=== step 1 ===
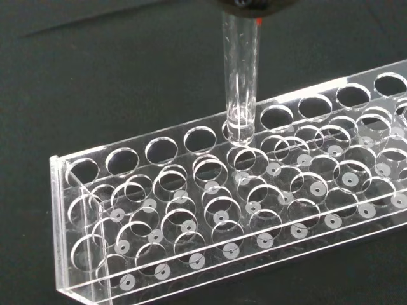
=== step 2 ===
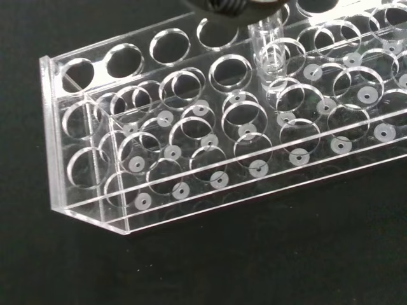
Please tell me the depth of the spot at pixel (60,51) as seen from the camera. 0.294 m
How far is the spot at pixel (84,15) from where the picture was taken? 0.302 m
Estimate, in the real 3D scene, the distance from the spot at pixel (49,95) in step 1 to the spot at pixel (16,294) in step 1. 0.177 m
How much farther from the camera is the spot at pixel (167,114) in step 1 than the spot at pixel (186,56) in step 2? 0.146 m
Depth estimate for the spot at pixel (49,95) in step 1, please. 0.362 m
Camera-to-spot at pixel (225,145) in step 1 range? 0.238 m
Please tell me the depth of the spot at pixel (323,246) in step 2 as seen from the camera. 0.210 m
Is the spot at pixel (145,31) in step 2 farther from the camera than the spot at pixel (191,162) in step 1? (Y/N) N
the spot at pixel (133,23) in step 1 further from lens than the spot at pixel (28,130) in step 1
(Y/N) Y
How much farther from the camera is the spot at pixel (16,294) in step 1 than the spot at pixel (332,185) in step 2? 0.050 m
